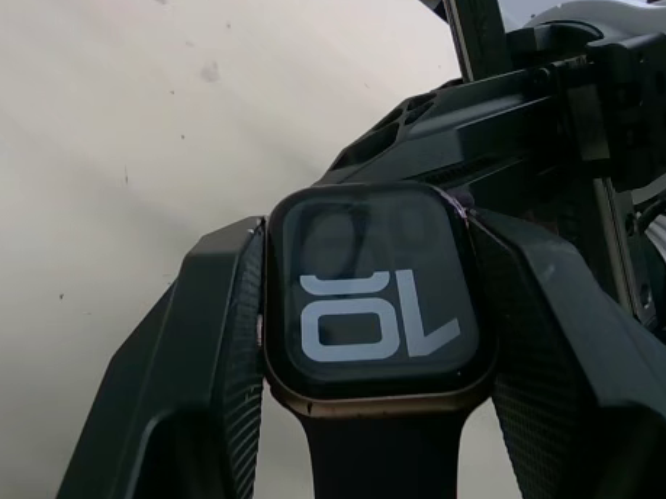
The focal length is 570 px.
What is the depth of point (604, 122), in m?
0.128
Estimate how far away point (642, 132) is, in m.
0.130
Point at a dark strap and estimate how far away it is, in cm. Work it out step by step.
Pixel: (380, 472)
Endpoints: (312, 468), (456, 468)
Size in the image = 456 - 312 = 144 px
Actual size: about 2.2 cm
Distance from the camera = focal length * actual size / size in the image = 570 * 2.2 / 144 = 8.7 cm
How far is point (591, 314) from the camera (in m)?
0.065
